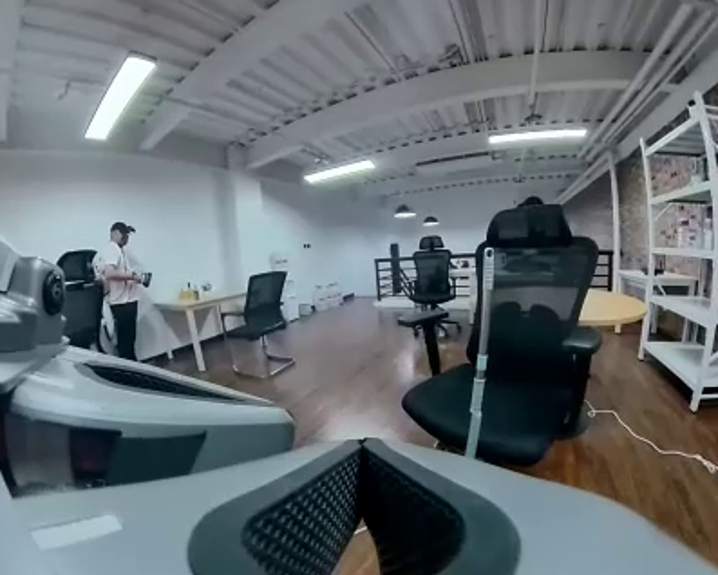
Tell me the distance from the viewpoint to pixel x=438, y=369. (in meters) Format: JSON -> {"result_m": 1.06}
What's the depth of pixel x=272, y=326 in this frame in meters? Format: JSON -> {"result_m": 2.42}
Need depth of pixel x=174, y=351 from the camera. (in meters) Format: JSON -> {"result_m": 3.12}
Can you tell how far pixel x=565, y=384 is from the camera in meters? Format: JSON -> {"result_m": 0.80}
Is it more than 6 m from the camera to pixel x=208, y=275? Format: JSON -> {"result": false}
